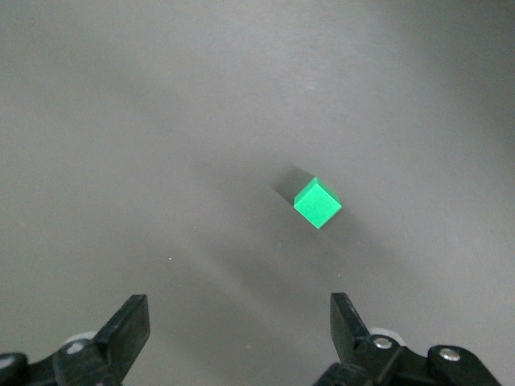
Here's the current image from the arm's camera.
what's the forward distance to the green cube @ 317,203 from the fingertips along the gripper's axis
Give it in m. 0.161 m
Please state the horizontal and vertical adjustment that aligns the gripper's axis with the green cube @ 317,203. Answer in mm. 69 mm right / 42 mm up
